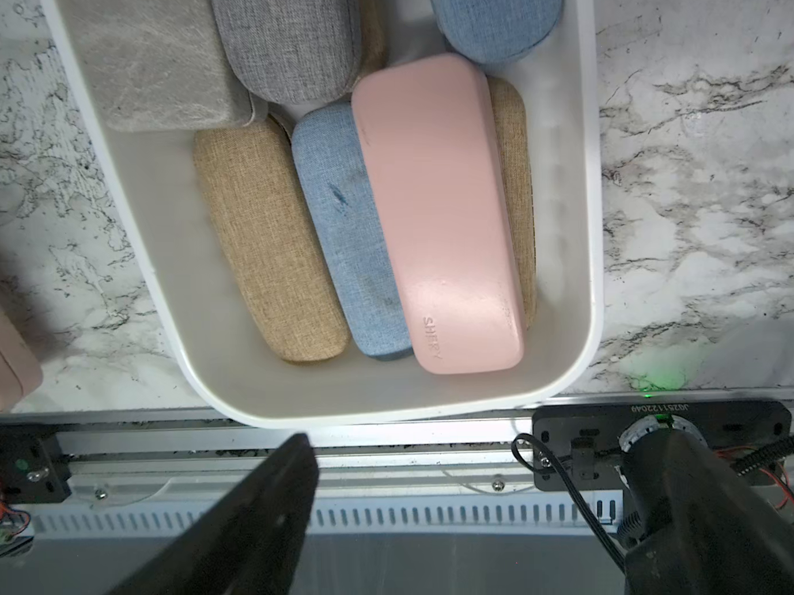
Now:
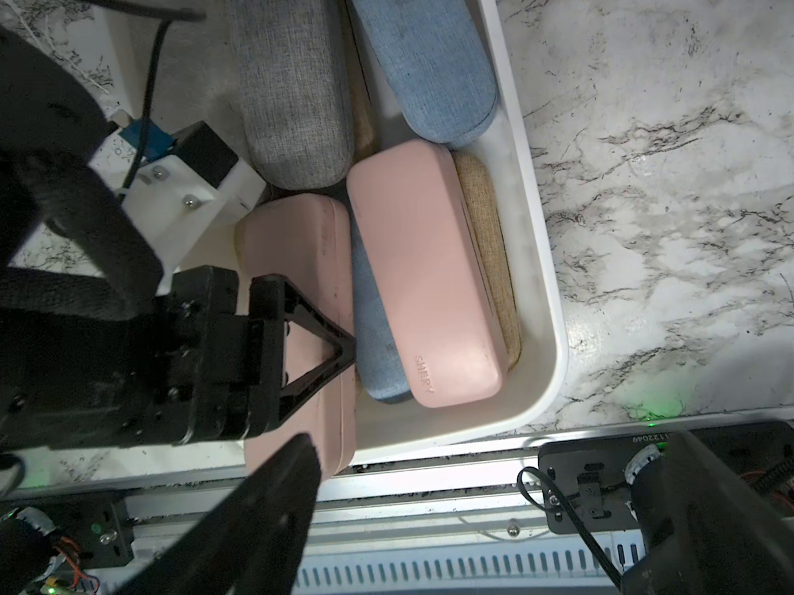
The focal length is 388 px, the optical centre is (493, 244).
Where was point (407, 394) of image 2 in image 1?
[405, 353]
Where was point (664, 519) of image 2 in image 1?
[661, 498]
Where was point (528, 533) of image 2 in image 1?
[512, 488]
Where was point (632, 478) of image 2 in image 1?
[627, 447]
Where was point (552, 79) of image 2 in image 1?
out of view
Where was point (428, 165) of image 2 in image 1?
[464, 88]
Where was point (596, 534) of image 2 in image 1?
[583, 494]
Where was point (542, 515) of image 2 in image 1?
[529, 473]
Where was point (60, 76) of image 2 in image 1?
moved
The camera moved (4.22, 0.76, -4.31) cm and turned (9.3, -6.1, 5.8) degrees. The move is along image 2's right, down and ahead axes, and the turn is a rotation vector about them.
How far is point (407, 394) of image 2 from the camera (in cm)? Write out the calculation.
Match in image 1: (405, 353)
Lens distortion: small, but non-square pixels can throw off triangulation
Depth ≈ 29.8 cm
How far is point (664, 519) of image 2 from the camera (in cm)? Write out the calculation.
Match in image 1: (661, 498)
Lens distortion: small, but non-square pixels can throw off triangulation
Depth ≈ 26.6 cm
